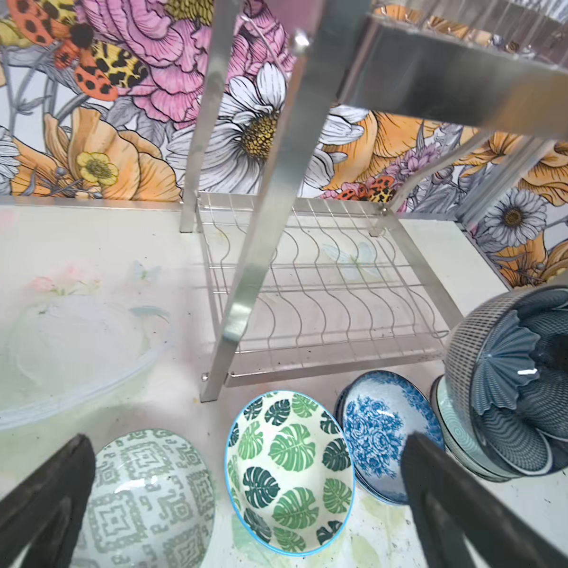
Does the gripper have to shift right to be in line with the leaf-print bowl at <288, 464>, which stays put? Answer yes or no.
yes
When the leaf-print bowl at <288, 464> is moved over to the dish rack leg at <323, 60>, does it end up farther from the camera or closer to it?
closer
Would you say the gripper sits to the left of the dish rack leg at <323, 60>? Answer yes or no.
yes
The blue floral bowl at <383, 409> stays put; if you carried the leaf-print bowl at <288, 464> there, would you move it right or left across the image?
right
To bring the dish rack leg at <323, 60> over to the leaf-print bowl at <288, 464>, does the robot need to move it down or up in the image?
down
Judging by depth from the camera, is the dish rack leg at <323, 60> farther or closer than the blue floral bowl at <383, 409>?
closer
